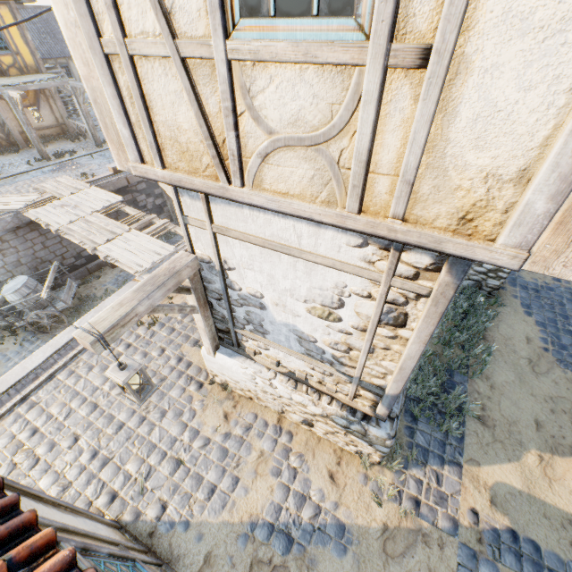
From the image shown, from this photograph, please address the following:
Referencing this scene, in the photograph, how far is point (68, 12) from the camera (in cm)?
219

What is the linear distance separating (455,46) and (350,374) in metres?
3.35

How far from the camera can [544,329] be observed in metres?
6.44

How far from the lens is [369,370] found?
3541 mm

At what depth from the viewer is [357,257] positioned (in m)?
2.59

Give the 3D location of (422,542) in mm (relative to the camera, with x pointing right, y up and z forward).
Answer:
(1839, -3455, 3859)

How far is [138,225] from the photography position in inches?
373

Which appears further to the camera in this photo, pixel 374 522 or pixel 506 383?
pixel 506 383

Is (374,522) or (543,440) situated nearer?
(374,522)

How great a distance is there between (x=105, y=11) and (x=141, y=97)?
0.53 meters

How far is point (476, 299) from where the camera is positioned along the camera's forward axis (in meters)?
7.00

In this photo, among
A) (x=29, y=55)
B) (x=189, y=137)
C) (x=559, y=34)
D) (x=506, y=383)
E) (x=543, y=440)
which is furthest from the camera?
(x=29, y=55)

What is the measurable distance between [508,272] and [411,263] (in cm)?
597

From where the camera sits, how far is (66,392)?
5461mm

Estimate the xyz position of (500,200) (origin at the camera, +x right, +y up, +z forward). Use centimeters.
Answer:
(123, 49, 164)

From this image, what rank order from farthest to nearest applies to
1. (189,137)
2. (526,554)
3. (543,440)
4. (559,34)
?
(543,440) > (526,554) > (189,137) > (559,34)

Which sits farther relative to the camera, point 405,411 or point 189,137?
point 405,411

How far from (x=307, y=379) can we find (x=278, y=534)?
2.09m

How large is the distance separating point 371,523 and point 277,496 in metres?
1.36

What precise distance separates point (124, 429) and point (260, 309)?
347cm

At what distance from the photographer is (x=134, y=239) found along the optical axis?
8.77 m

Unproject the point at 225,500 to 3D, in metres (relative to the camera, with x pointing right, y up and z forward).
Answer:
(-0.89, -3.16, 4.21)

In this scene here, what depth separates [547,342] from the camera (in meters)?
6.18
